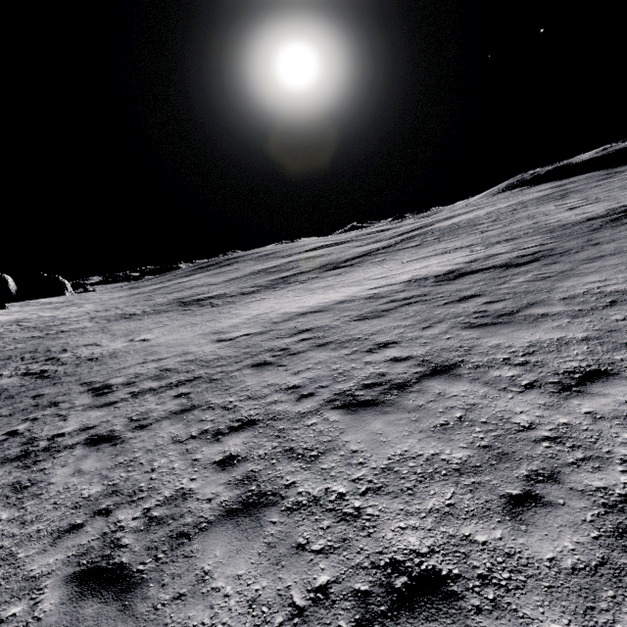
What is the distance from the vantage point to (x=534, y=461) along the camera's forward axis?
3.53 meters

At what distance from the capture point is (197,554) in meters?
3.54

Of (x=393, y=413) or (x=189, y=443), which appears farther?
(x=189, y=443)

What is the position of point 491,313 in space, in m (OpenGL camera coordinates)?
(4.79, 0.01, -8.44)

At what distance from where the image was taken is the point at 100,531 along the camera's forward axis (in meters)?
4.31

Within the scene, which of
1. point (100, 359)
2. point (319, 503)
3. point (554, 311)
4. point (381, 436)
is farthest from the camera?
point (100, 359)

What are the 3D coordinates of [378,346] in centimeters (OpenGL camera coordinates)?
(171, -86, -823)

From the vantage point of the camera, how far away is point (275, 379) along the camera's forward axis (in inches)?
309

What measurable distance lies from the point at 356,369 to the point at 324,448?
265 centimetres

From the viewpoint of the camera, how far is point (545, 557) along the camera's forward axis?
2.62 m

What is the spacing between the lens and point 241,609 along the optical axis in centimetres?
286

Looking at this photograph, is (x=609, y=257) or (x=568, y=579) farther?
(x=609, y=257)

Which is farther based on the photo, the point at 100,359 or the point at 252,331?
the point at 100,359

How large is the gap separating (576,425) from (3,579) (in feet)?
24.3

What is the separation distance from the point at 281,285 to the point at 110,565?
2499 cm

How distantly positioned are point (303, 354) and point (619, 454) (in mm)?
6869

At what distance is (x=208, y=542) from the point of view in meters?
3.67

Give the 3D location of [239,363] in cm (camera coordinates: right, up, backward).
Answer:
(-231, -158, -980)

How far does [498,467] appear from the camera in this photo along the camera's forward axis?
359cm

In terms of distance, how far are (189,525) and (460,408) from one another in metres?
4.12

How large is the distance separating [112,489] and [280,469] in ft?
9.81

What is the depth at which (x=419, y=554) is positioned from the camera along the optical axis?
291cm

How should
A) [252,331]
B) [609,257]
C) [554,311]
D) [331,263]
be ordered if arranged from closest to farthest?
1. [554,311]
2. [609,257]
3. [252,331]
4. [331,263]
